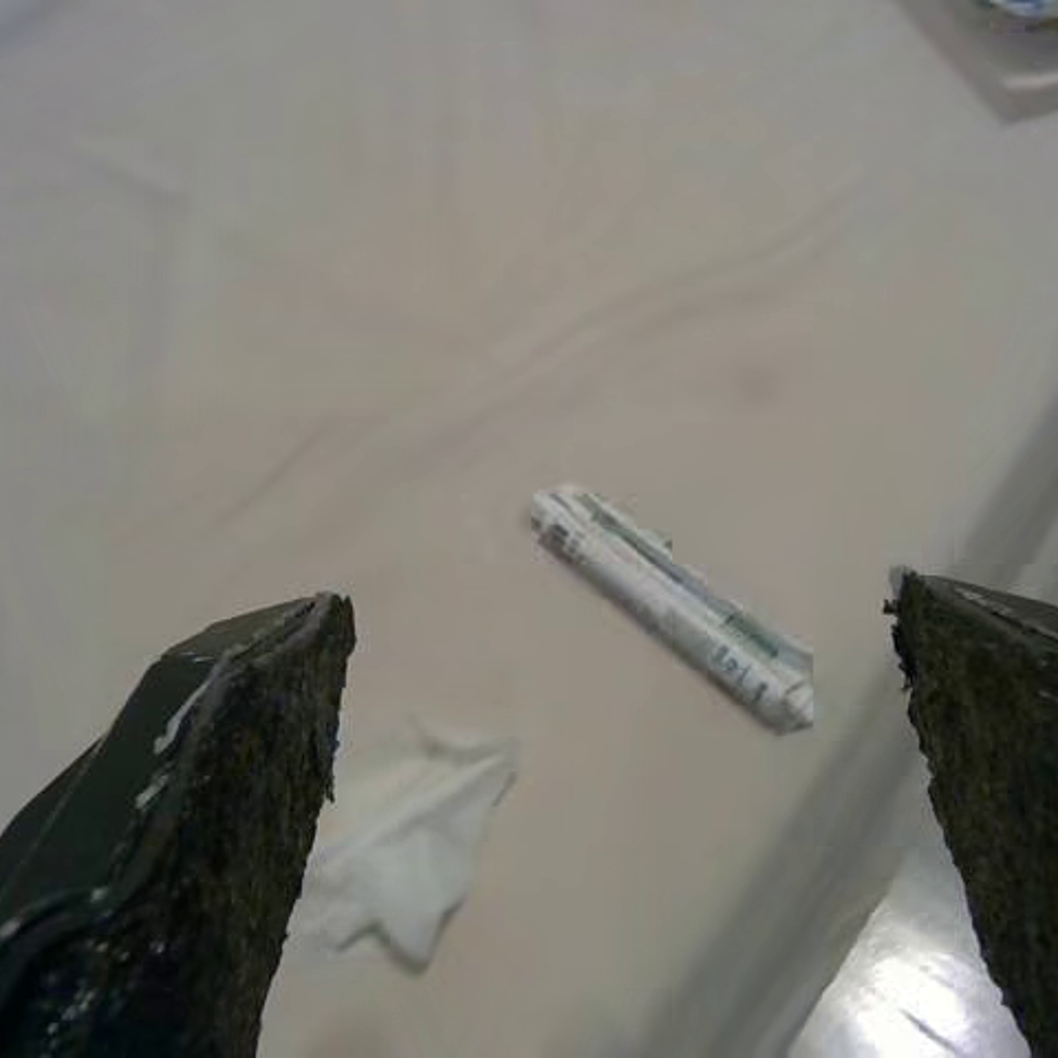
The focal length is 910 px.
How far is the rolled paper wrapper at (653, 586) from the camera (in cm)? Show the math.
Actual size ≈ 15.4 cm
Edges: (533, 495), (814, 708)
Apparent size = √((814 − 533)² + (708 − 495)²) = 353 px
Distance from the camera = focal length × actual size / apparent size = 910 × 15.4 / 353 = 39.7 cm
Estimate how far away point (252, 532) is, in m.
0.44
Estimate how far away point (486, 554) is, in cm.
41.1
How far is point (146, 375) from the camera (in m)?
0.52
